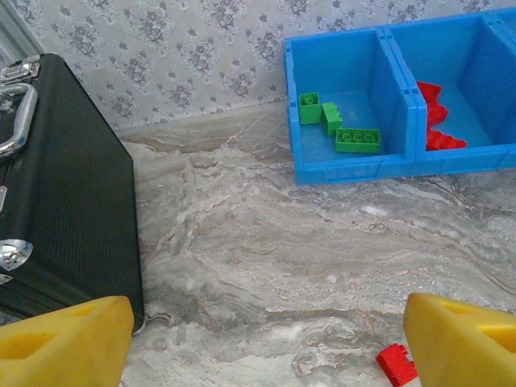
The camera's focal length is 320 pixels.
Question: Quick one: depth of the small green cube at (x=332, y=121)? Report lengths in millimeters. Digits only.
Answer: 493

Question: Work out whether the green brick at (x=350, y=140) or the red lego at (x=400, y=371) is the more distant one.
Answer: green brick

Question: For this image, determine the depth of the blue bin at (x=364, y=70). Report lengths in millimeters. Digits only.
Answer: 539

